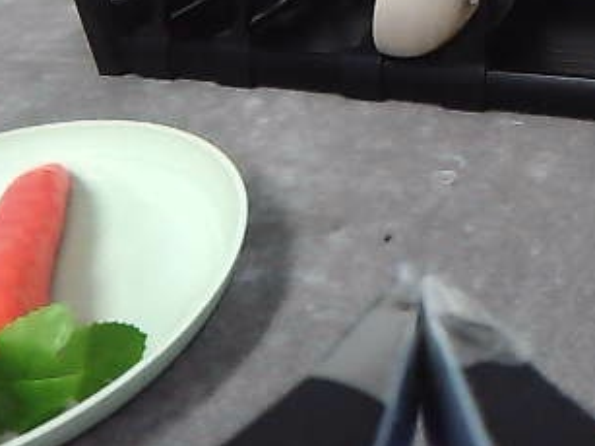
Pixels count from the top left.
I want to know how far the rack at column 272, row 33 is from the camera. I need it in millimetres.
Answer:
492 mm.
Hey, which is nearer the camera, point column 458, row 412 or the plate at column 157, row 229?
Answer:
Point column 458, row 412.
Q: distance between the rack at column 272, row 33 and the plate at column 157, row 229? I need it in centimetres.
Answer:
16.4 cm.
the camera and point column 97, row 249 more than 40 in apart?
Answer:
No.
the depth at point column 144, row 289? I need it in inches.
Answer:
13.8 in.
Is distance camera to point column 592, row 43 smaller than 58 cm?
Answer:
Yes.
